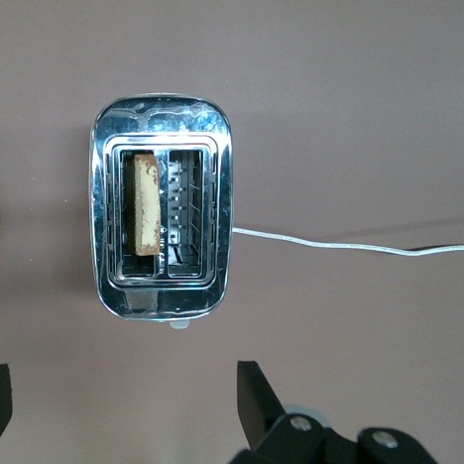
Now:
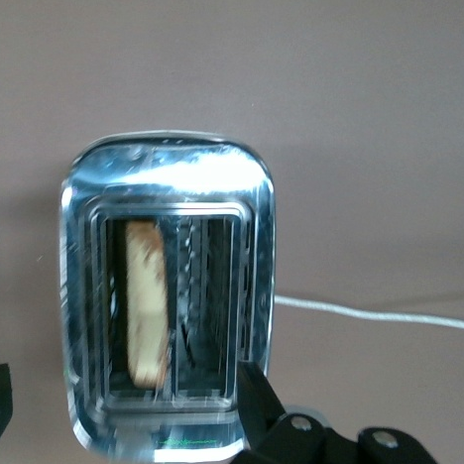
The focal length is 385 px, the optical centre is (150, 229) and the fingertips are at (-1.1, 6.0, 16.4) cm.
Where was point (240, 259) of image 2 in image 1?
[209, 179]
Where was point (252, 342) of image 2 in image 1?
[218, 235]
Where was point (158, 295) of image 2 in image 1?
[155, 191]
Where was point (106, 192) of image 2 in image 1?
[121, 133]
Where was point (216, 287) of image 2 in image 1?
[197, 211]
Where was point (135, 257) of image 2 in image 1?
[140, 169]
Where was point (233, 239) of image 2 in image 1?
[204, 164]
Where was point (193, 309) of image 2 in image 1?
[182, 229]
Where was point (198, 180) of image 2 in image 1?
[181, 125]
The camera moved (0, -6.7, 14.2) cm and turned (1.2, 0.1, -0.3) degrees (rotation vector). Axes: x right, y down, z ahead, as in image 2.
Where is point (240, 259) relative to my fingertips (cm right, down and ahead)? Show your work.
Same point in image 1: (209, 179)
Lens distortion: small
With the camera's turn undone = (209, 179) rotated by (-1.2, -0.1, 0.3) degrees = (208, 187)
Shift in y = 187 - 259 = -72 px
Pixels from centre = 187 - 229 = -42 px
Depth = (focal length × move down - pixels from centre × move ahead) / shift = (385 × (-6.7) - (-42) × 14.2) / (-72) = (-2579.5 - (-596.4)) / (-72) = -1983.1 / (-72) = 27.5 cm
Right of the camera = (x - centre x) × depth / focal length = (240 - 150) × 27.5 / 385 = 6.4 cm
Down from the camera = (y - centre y) × depth / focal length = (259 - 229) × 27.5 / 385 = 2.1 cm
Offset = (right, down, depth) - fingertips = (6.4, 2.1, 27.5) - (-1.1, 6.0, 16.4) = (7.5, -3.9, 11.1) cm
Between the fingers? no
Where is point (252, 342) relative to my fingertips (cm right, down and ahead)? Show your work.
Same point in image 1: (218, 235)
Lens distortion: small
With the camera's turn undone = (218, 235) rotated by (-1.2, -0.1, 0.3) degrees = (217, 243)
Shift in y = 243 - 342 = -99 px
Pixels from centre = 243 - 229 = 14 px
Depth = (focal length × move down - pixels from centre × move ahead) / shift = (385 × (-6.7) - 14 × 14.2) / (-99) = (-2579.5 - 198.8) / (-99) = -2778.3 / (-99) = 28.1 cm
Right of the camera = (x - centre x) × depth / focal length = (252 - 150) × 28.1 / 385 = 7.4 cm
Down from the camera = (y - centre y) × depth / focal length = (342 - 229) × 28.1 / 385 = 8.2 cm
Offset = (right, down, depth) - fingertips = (7.4, 8.2, 28.1) - (-1.1, 6.0, 16.4) = (8.5, 2.2, 11.7) cm
Between the fingers? no
